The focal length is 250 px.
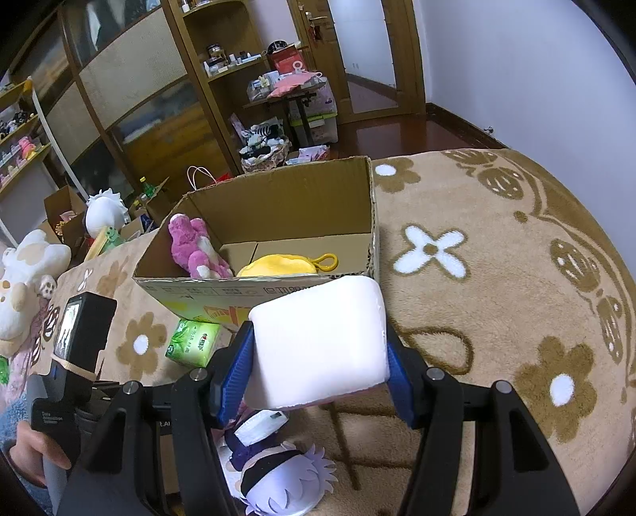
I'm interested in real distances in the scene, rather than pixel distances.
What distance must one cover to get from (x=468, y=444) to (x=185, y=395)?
0.21 m

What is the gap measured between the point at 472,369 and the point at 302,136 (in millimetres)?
1501

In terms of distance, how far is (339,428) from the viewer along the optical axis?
17.8cm

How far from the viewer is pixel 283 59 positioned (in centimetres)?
116.2

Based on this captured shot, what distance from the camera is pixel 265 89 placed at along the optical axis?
99.5 centimetres

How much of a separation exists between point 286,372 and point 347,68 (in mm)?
2031

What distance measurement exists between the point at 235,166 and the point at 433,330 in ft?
4.43

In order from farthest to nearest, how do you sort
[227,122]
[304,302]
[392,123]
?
[392,123]
[227,122]
[304,302]

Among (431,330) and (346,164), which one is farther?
(346,164)

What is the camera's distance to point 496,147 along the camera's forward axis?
1.08 meters

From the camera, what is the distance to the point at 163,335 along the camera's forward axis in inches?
11.38

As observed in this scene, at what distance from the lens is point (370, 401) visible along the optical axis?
186 mm

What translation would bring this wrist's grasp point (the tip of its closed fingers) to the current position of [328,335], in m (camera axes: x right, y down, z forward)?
(0.004, -0.006, -0.028)

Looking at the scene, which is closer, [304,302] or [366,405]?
[304,302]

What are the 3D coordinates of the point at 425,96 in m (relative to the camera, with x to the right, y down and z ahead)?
(0.924, -1.427, 1.582)

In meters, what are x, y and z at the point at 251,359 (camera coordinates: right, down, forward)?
(-0.030, 0.044, 0.103)

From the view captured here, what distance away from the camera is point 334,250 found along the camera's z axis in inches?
11.83

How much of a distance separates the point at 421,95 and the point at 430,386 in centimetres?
223.7

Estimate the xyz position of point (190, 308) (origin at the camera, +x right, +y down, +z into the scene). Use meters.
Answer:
(-0.131, 0.046, 0.227)

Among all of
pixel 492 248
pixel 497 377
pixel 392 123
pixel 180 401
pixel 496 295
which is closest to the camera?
pixel 180 401

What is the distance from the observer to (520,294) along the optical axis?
0.19 metres

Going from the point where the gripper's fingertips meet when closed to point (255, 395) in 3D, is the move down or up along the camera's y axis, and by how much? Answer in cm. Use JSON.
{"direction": "down", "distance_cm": 2.4}

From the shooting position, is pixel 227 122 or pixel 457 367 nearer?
pixel 457 367

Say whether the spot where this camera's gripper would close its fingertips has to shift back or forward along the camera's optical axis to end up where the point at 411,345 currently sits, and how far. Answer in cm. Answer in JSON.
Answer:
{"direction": "forward", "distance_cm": 7.6}

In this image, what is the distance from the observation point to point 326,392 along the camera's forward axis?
0.09 m

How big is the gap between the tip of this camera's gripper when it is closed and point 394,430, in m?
0.13

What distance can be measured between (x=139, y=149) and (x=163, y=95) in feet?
1.26
